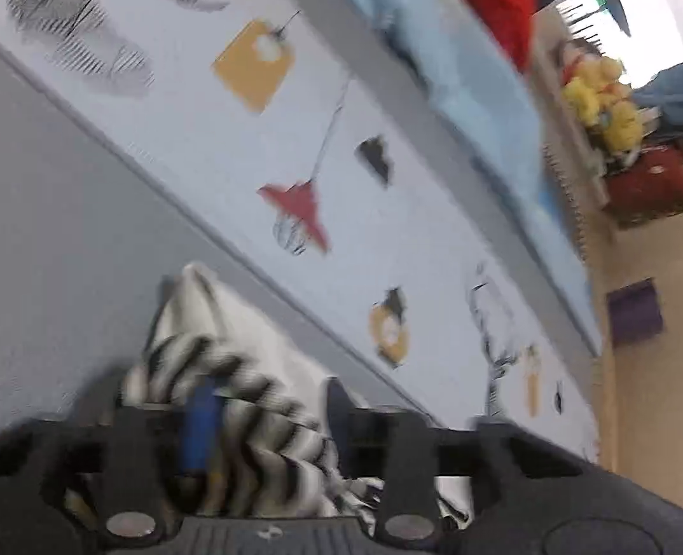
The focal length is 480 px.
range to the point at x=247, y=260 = 29.1 centimetres
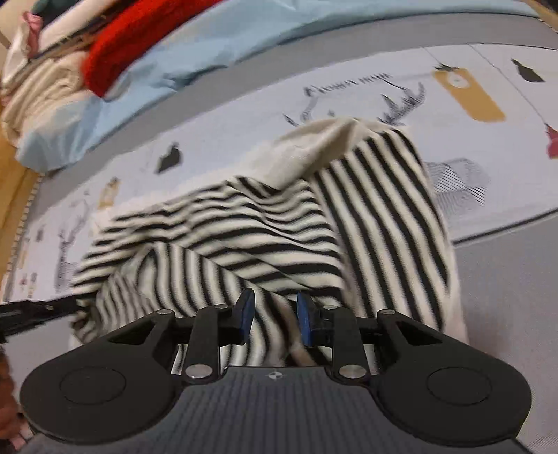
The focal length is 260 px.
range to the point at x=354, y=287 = 18.2 centimetres
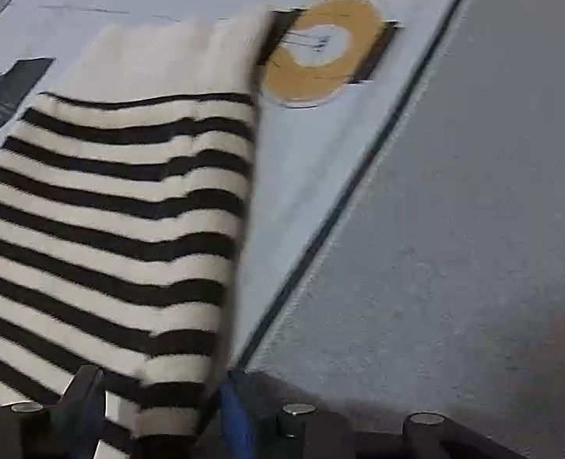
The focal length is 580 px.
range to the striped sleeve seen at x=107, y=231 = 19.4 centimetres
